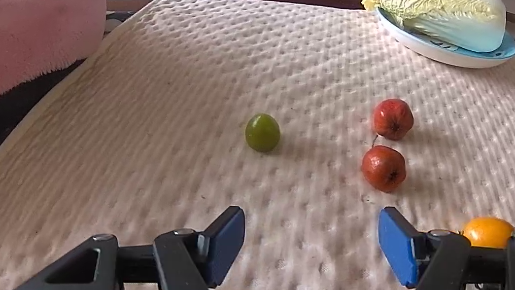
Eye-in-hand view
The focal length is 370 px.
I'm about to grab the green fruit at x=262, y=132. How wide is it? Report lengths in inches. Looks like 1.1 inches.
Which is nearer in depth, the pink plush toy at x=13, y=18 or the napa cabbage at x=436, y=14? The pink plush toy is the nearer one.
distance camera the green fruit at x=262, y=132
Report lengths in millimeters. The depth is 268 millimeters.
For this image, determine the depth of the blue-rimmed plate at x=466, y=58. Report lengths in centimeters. About 39.9 centimeters from the camera.
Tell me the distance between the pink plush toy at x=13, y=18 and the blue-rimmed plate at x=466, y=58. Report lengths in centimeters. The distance is about 47.7 centimeters.
